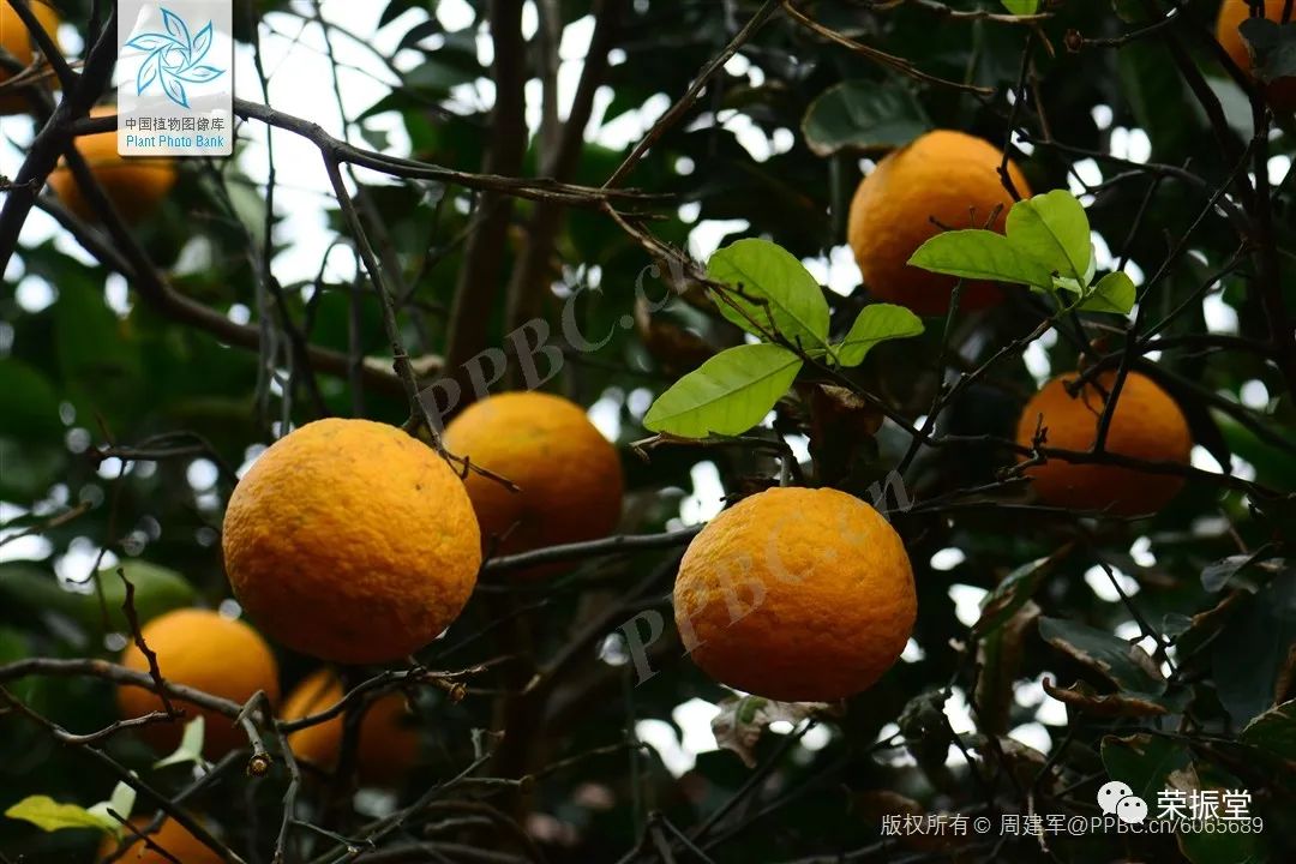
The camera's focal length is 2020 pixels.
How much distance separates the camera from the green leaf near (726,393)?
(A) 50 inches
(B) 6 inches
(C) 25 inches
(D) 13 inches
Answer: (C) 25 inches
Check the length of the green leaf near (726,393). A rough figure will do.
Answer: 2 inches.
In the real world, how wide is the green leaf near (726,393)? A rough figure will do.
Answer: 1 inch.
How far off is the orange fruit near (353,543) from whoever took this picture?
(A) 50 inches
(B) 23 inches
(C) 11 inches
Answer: (B) 23 inches
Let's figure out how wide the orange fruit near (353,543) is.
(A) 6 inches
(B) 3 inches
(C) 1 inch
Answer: (B) 3 inches
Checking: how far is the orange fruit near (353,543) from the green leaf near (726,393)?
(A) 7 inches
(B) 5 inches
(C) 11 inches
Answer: (B) 5 inches
